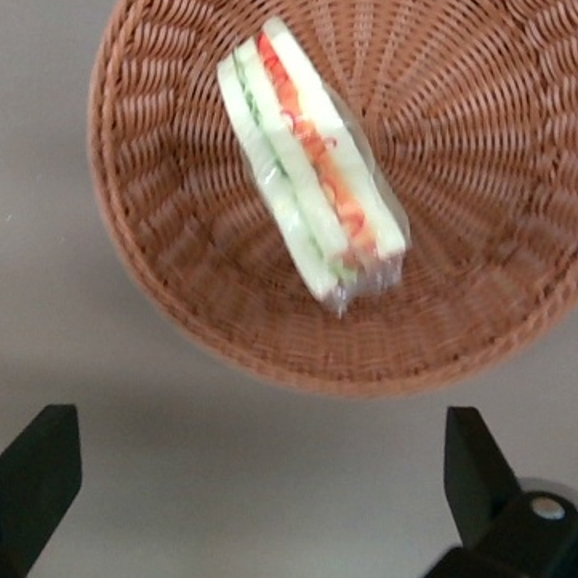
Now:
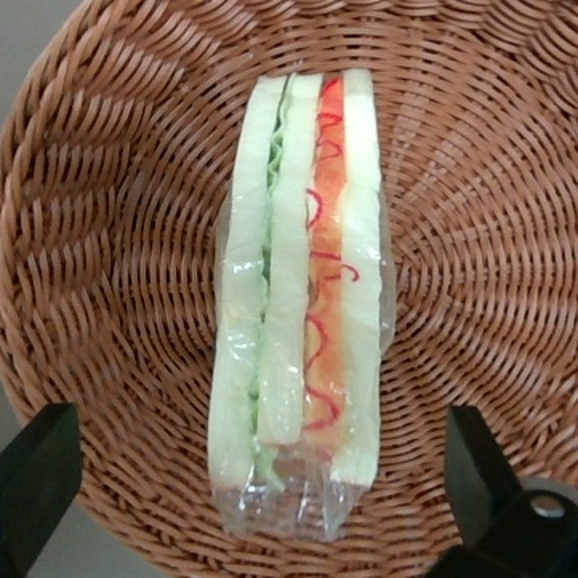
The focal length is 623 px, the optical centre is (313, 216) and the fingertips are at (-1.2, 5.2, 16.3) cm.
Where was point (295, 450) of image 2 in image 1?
[350, 252]
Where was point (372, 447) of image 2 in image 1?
[391, 226]
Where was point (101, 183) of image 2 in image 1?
[164, 155]
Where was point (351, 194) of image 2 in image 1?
[305, 98]
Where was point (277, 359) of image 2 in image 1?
[314, 213]
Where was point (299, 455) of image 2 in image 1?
[354, 254]
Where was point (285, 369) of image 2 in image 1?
[321, 215]
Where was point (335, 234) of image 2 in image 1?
[310, 126]
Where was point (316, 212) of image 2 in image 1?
[292, 121]
